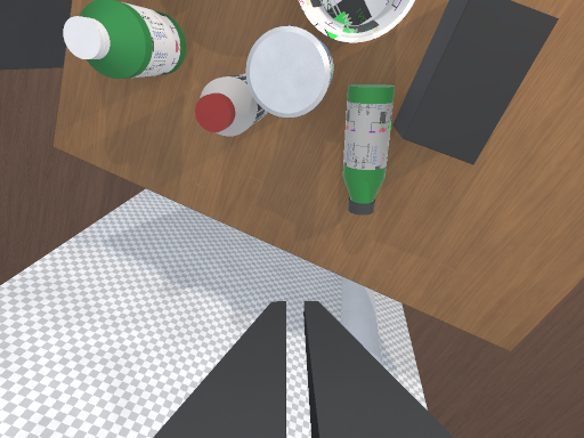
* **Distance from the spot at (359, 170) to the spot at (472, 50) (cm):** 14.2 cm
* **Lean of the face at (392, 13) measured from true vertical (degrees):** 15 degrees
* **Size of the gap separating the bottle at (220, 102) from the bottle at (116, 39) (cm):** 5.6 cm
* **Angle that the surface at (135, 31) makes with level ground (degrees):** 55 degrees
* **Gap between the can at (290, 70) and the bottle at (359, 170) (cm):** 1.8 cm
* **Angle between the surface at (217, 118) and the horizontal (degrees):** 0 degrees
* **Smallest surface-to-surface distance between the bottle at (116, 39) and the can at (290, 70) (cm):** 9.6 cm
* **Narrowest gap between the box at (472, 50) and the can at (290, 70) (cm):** 8.0 cm
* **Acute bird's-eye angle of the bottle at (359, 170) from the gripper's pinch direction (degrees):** 90 degrees
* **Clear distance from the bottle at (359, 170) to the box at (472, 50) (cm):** 0.5 cm
